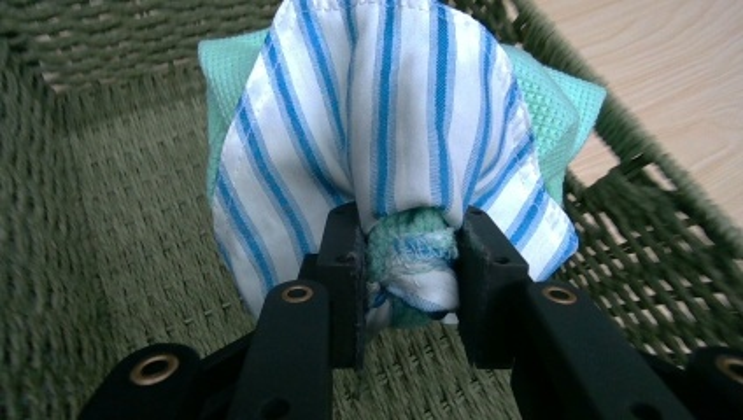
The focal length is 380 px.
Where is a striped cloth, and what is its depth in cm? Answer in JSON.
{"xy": [381, 121], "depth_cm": 8.7}
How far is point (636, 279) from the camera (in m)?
0.185
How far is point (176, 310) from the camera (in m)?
0.217
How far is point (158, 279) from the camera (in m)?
0.224
